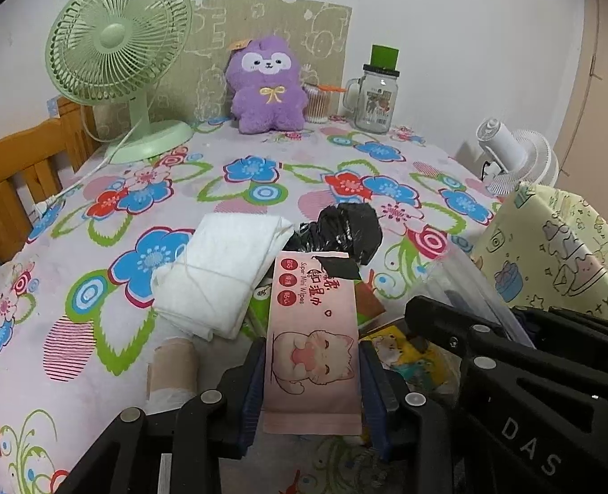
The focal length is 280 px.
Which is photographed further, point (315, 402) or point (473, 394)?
point (315, 402)

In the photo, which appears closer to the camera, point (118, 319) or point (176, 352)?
point (176, 352)

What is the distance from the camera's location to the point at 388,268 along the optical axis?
0.220 metres

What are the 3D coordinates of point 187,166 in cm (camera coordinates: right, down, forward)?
(-15.9, -11.4, 34.7)

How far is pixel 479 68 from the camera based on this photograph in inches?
22.37

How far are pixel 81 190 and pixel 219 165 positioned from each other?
0.218 metres

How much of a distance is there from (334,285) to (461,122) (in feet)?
2.764

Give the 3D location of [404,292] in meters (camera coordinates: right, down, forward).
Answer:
(0.078, 0.034, 0.202)

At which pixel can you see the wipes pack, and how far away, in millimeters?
(313, 342), 110 millimeters

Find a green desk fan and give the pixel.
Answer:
(116, 57)

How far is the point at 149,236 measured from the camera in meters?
0.232

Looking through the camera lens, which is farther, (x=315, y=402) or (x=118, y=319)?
(x=118, y=319)

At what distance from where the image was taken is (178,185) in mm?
305

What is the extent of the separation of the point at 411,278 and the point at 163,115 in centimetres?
57.3

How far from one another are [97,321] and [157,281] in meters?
0.066

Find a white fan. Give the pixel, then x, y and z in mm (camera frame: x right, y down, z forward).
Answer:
[518,158], at (610, -274, 586)

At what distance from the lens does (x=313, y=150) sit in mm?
401

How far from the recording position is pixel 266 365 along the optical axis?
0.337 ft

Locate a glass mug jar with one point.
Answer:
[375, 95]

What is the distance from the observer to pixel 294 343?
109 mm

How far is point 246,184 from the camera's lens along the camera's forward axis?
30.8 cm
